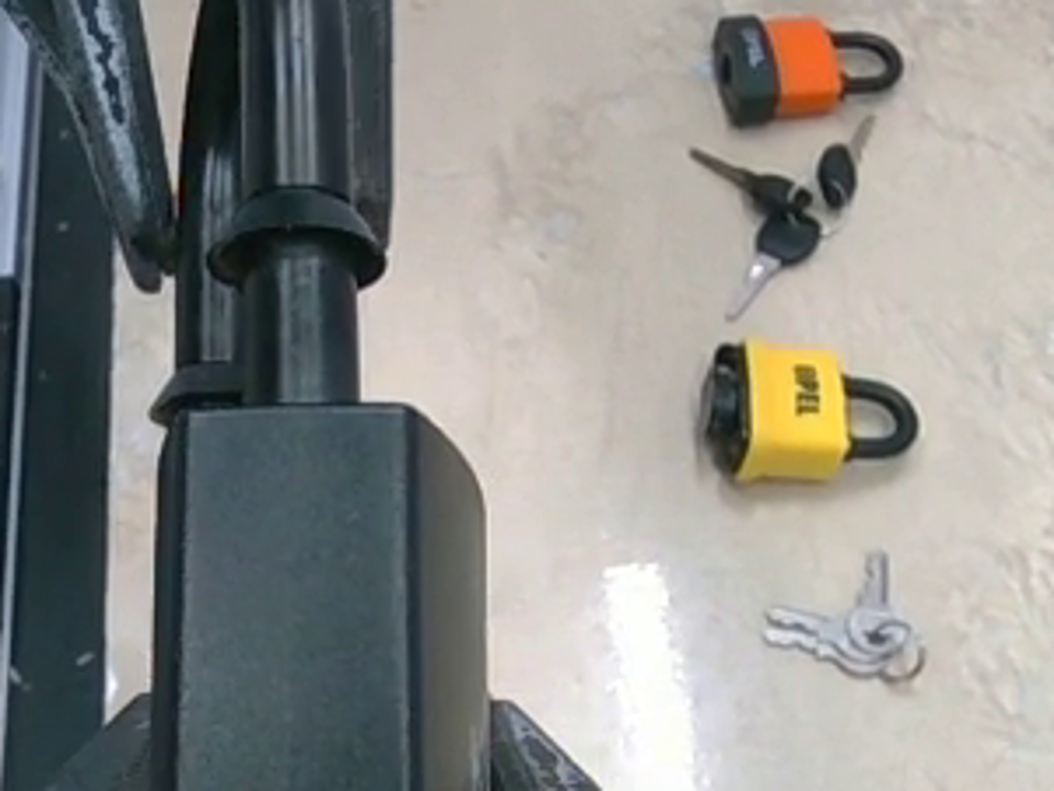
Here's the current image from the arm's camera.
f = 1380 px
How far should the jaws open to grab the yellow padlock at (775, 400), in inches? 1.8 in or so.
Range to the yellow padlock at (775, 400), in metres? It's 0.464 m away.
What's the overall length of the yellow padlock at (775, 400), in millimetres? Roughly 75 mm.
